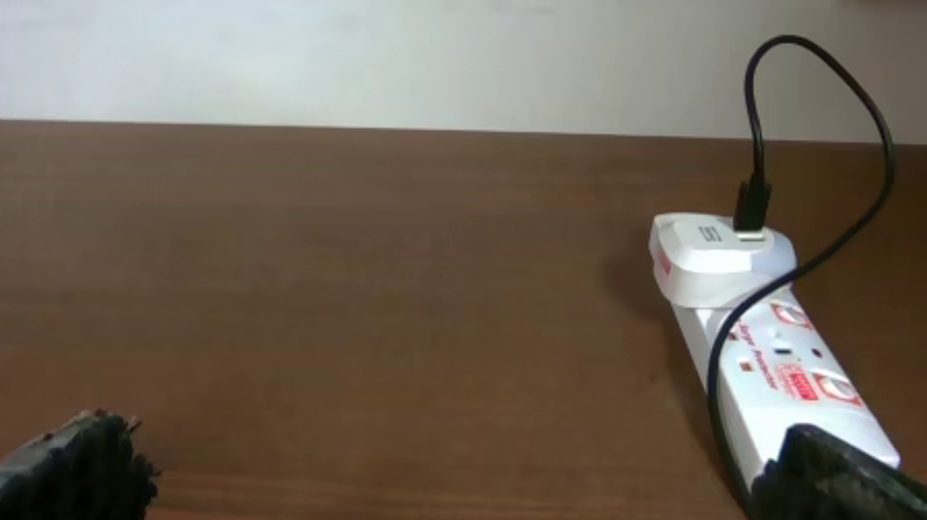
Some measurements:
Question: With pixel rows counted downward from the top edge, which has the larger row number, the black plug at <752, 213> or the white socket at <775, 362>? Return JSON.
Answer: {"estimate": "the white socket"}

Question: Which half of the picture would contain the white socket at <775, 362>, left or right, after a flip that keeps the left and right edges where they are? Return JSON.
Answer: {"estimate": "right"}

